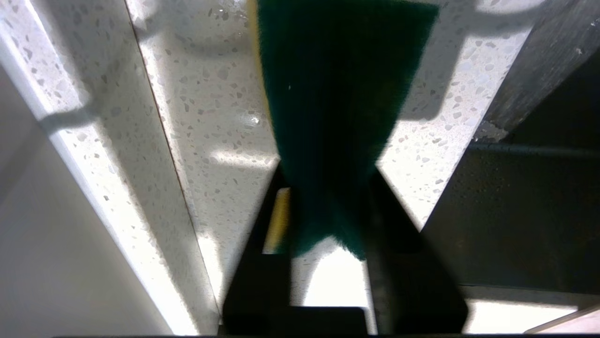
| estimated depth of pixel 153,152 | 14.4 cm |
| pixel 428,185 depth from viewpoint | 17.3 cm |
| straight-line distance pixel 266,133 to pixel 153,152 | 5.5 cm |
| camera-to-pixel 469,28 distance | 11.8 cm |
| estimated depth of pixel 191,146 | 16.4 cm |
